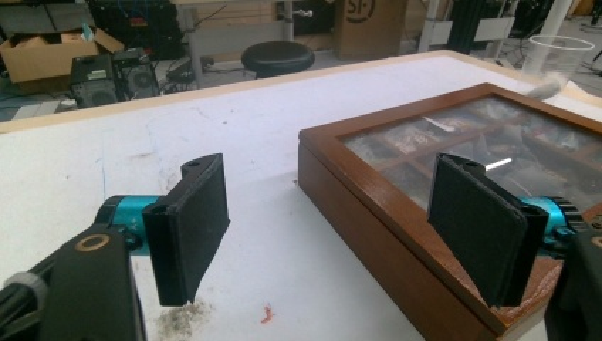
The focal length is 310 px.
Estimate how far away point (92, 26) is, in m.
2.224
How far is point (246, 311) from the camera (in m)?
0.201
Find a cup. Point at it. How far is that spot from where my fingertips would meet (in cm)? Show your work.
Where the fingertips would meet: pixel (328, 175), depth: about 11.2 cm
Cup: pixel (557, 53), depth: about 38.5 cm
Ahead = object depth - fingertip depth = 38.5 - 11.2 = 27.3 cm
Right of the fingertips: about 31.2 cm
Down from the fingertips: about -14.9 cm
Distance = sqrt(ahead^2 + right^2 + down^2) = sqrt(27.3^2 + 31.2^2 + (-14.9)^2) = 44.1 cm
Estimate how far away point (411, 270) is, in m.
0.182
